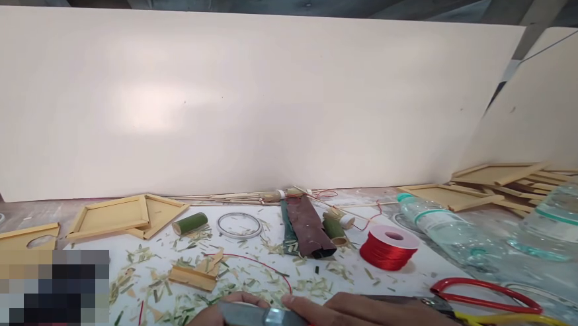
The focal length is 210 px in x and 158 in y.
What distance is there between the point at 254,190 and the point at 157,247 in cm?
30.9

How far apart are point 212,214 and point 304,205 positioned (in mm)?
200

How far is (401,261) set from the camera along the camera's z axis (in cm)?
36.0

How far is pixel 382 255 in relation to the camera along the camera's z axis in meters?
0.353

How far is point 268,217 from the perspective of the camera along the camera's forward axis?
43.7cm

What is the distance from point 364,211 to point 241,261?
32.8cm

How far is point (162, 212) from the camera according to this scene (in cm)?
38.3

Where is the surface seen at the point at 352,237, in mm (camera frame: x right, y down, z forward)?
(108, 181, 436)

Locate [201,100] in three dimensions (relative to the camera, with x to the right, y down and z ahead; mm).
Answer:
(-504, -493, 1156)

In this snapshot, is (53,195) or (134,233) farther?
(53,195)

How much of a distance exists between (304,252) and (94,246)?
34.4 centimetres

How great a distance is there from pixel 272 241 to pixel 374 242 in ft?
0.489

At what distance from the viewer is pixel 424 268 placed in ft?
1.287

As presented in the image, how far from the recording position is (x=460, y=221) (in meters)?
0.459

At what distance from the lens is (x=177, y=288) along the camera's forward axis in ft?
0.760

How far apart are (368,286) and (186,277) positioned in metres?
0.247

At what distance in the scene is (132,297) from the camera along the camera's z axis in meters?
0.204

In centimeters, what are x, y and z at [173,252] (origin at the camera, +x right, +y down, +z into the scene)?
(-17.9, 19.0, 28.9)

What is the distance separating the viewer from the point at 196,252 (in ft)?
0.984
